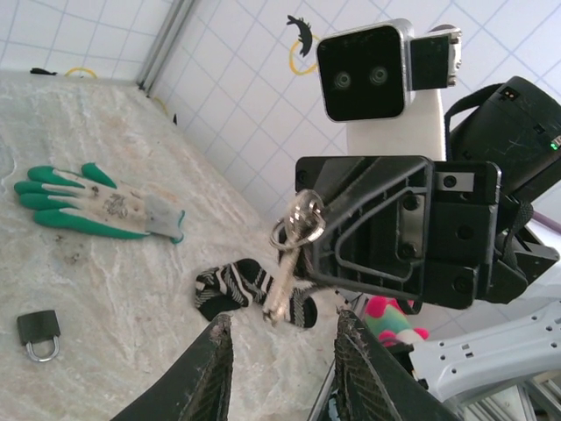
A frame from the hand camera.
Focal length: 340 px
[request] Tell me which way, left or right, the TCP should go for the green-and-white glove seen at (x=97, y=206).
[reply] left
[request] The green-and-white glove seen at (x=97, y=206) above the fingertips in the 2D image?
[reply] yes
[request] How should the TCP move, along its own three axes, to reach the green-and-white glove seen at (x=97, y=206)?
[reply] left by 25.1 centimeters, down by 13.5 centimeters, forward by 34.7 centimeters
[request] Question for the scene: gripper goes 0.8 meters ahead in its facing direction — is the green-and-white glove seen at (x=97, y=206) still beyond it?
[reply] no
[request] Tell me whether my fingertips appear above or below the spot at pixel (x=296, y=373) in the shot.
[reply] above
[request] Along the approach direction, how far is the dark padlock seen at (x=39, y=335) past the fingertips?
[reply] ~16.7 centimeters
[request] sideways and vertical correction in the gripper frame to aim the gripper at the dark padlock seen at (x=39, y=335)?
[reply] left by 23.5 centimeters, down by 18.5 centimeters
